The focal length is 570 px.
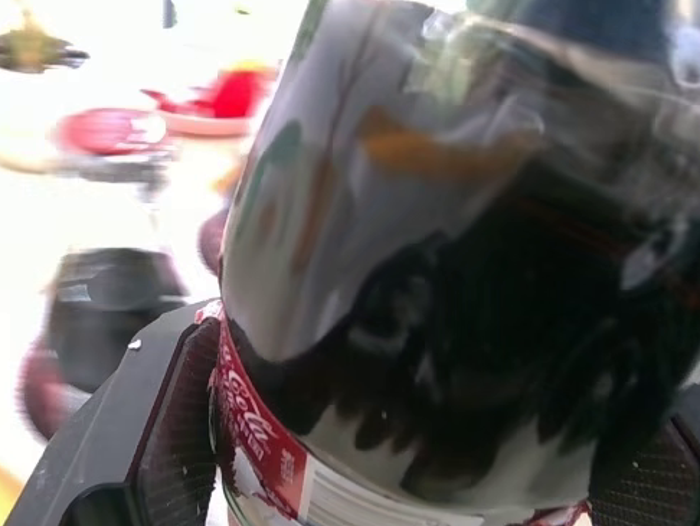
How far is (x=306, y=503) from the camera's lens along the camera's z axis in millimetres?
65

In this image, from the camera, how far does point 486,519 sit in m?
0.06

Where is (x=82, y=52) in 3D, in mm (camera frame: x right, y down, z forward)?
(-218, -172, 458)

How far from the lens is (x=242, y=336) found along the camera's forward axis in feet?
0.21

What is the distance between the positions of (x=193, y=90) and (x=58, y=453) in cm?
54.4

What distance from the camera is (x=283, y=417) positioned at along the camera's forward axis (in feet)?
0.20

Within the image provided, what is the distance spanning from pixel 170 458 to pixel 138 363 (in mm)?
14

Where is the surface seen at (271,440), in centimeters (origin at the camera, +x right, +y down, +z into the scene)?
(-0.9, 2.0, 6.4)

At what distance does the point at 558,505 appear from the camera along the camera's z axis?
0.215 feet

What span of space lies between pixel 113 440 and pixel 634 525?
6.3 cm

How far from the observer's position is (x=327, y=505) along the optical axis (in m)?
0.06

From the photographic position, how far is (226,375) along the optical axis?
0.07 m

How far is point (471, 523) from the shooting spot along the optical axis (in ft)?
0.21

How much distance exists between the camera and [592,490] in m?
0.07

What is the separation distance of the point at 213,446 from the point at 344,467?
25 mm

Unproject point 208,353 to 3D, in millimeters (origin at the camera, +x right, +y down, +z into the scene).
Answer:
(-20, 13, 78)
